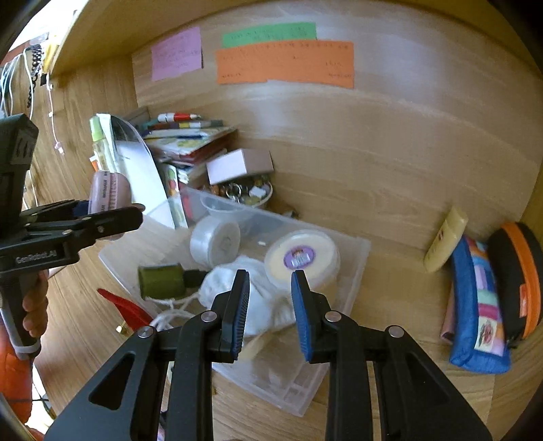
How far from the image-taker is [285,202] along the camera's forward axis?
0.347 meters

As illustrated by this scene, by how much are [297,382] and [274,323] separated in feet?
0.212

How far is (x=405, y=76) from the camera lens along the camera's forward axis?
157 mm

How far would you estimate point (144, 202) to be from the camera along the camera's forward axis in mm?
342

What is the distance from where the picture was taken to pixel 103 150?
0.875 ft

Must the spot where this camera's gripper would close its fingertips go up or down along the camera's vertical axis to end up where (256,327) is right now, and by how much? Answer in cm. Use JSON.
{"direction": "down", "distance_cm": 5.2}

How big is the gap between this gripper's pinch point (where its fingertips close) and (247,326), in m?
0.065

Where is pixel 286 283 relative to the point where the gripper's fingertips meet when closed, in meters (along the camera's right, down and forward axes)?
(0.014, 0.010, 0.036)

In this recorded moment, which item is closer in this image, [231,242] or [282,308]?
[282,308]

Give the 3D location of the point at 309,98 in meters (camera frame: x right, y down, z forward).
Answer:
(0.054, -0.165, 0.234)

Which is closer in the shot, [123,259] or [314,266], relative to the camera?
[314,266]

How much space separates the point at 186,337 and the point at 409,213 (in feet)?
1.006

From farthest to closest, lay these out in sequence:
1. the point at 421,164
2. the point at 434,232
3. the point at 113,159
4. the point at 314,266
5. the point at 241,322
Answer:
the point at 113,159
the point at 434,232
the point at 421,164
the point at 314,266
the point at 241,322

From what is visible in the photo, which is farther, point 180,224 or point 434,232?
point 180,224

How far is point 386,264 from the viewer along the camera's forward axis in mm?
258

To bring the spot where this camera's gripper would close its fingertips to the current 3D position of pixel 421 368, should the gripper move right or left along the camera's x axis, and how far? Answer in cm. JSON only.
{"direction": "right", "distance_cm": 5.0}

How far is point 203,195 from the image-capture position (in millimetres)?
273

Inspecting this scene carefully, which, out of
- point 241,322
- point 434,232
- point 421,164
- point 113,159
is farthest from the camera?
point 113,159

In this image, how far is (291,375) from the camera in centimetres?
16.1

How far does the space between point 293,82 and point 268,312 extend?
273 mm

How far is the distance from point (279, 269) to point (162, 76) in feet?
1.380

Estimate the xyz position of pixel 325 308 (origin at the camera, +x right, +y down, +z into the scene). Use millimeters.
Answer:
(25, 35, 83)

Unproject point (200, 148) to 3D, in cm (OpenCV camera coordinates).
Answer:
(-9.4, -10.7, 26.7)

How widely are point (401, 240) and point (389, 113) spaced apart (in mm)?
190

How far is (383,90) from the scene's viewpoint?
18.3 cm

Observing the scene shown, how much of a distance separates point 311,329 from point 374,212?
262 mm

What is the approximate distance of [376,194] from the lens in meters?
0.267
